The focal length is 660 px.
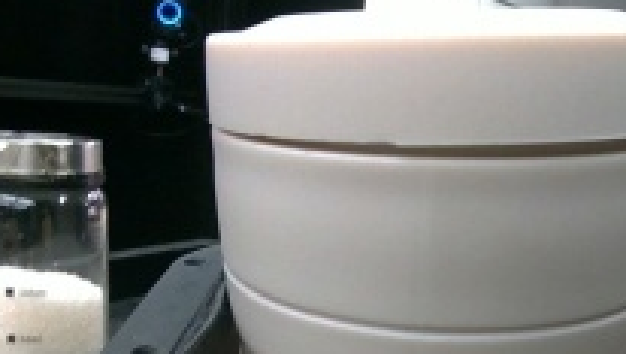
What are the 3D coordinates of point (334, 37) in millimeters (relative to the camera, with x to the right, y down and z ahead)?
(2, -12, 60)

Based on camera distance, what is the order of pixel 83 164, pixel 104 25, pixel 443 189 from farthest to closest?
pixel 104 25, pixel 83 164, pixel 443 189

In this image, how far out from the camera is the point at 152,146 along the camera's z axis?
1.46m

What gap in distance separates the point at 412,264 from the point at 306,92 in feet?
0.06

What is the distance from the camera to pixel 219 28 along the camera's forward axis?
1.42 meters

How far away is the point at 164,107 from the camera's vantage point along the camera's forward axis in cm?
142.6

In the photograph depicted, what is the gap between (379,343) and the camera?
0.07 metres

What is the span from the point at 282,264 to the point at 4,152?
0.23 m

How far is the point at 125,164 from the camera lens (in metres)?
1.44

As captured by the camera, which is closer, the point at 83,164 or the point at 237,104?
the point at 237,104

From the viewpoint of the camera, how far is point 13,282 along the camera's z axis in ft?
0.92

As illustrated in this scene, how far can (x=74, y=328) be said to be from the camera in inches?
11.52

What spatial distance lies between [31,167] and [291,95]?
22.9cm

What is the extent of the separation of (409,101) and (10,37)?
4.298 feet

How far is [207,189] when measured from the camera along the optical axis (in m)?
1.55

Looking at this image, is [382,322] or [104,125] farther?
[104,125]

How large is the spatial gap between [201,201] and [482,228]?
150.7 centimetres

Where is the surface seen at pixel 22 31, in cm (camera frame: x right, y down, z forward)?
(-51.3, -25.4, 124.4)

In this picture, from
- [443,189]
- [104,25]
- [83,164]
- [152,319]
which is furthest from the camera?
[104,25]

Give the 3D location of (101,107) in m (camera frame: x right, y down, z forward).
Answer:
(-0.423, -0.137, 1.384)

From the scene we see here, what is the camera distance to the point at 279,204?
6.7cm

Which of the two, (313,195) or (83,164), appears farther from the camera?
(83,164)
